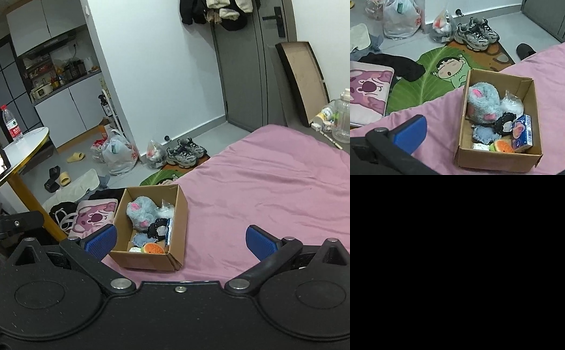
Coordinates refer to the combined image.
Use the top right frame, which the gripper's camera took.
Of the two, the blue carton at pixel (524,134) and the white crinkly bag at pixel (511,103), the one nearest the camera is the blue carton.
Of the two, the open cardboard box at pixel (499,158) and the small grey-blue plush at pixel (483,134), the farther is the small grey-blue plush.
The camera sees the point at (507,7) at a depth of 173 cm.
